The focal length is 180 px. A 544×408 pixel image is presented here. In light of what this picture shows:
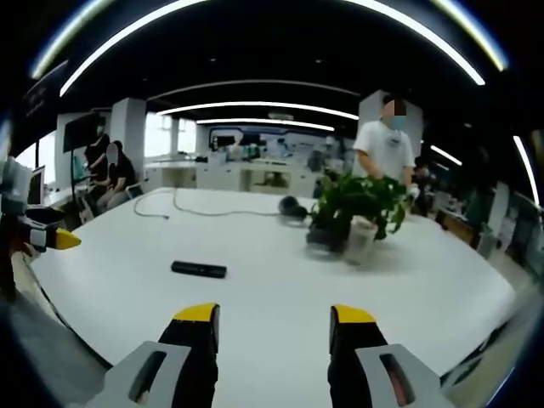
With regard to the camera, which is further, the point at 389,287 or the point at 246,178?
the point at 246,178

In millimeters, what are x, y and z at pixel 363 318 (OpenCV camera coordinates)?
(50, 54, 79)

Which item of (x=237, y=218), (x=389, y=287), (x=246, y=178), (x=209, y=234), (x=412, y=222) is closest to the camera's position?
(x=389, y=287)

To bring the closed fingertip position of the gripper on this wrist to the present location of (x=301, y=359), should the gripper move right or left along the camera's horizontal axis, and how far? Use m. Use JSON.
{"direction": "right", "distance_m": 0.035}

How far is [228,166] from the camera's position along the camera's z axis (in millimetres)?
2596

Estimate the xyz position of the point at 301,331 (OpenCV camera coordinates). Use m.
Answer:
(0.052, 0.207, 0.285)

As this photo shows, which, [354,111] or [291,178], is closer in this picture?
[291,178]

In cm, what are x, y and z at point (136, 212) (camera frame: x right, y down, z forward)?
(-68.9, -3.3, 71.9)

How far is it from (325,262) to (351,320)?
0.449m

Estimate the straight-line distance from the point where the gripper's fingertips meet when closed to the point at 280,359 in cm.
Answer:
19.8

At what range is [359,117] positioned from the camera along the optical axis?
2.822 m

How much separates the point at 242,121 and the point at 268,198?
454.1cm

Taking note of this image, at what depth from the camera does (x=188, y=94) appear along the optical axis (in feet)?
11.090

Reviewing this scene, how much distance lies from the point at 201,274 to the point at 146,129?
457.6 cm

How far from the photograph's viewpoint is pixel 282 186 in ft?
10.614

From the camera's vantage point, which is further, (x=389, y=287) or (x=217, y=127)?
(x=217, y=127)

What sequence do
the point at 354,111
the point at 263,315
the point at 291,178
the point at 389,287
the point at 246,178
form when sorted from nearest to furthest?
the point at 263,315, the point at 389,287, the point at 291,178, the point at 246,178, the point at 354,111

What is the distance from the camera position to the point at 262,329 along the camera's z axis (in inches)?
11.21

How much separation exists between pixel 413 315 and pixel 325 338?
244 mm

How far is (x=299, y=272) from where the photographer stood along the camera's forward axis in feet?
1.501

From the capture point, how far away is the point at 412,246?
61.7cm

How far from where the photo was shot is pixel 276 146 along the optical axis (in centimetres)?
445.7

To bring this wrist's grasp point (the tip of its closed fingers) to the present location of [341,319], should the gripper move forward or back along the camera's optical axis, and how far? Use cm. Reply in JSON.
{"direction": "back", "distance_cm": 4.5}

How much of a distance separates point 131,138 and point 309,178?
3.792 m

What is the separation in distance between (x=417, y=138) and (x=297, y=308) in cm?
321.8

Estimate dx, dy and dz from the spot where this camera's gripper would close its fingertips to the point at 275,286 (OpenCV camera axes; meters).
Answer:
(-0.005, 0.101, 0.271)

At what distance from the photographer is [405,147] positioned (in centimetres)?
102.6
